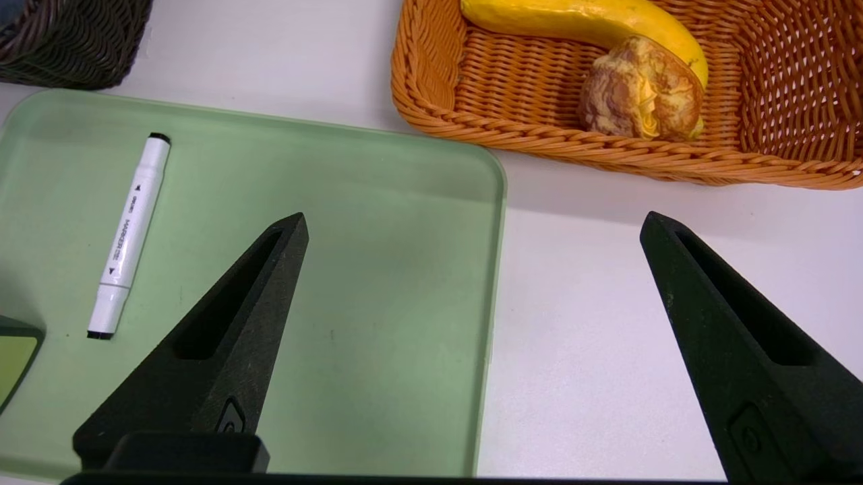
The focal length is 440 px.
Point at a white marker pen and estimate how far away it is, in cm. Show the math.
Position in the image: (131, 232)
Edges: (98, 337), (163, 135)
Apparent span = √((163 - 98)² + (337 - 135)²) = 212 px
Real span ≈ 15.1 cm
Distance from the camera = focal length × real span / apparent span = 440 × 15.1 / 212 = 31.3 cm
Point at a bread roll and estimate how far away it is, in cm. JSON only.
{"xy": [637, 91], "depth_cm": 27.0}
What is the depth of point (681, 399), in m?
0.301
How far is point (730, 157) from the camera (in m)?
0.250
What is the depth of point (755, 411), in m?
0.071
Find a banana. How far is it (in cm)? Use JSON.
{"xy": [586, 20], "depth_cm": 32.2}
